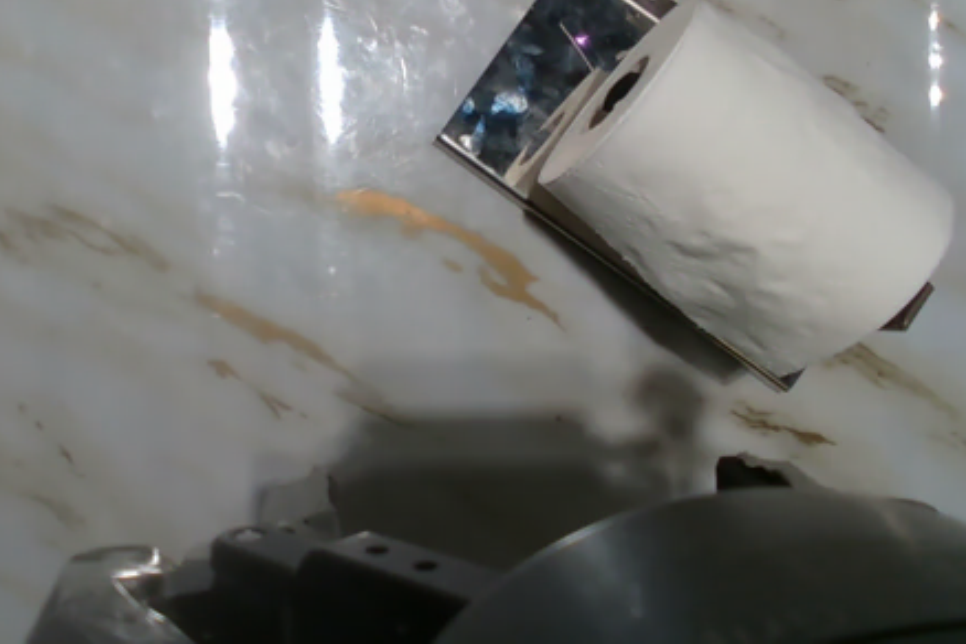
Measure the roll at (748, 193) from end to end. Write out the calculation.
Actual size ≈ 12.0 cm
Edge pixels: (611, 77), (892, 315)
Size in pixels = √((892 − 611)² + (315 − 77)²) = 368 px
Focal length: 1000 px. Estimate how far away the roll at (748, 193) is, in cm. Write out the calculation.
Distance = focal length × actual size / size in pixels = 1000 × 12.0 / 368 = 32.6 cm
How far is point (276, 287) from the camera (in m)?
0.426
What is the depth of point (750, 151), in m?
0.312
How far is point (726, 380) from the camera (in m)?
0.427
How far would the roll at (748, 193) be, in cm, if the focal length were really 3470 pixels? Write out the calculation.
Distance = focal length × actual size / size in pixels = 3470 × 12.0 / 368 = 113.2 cm
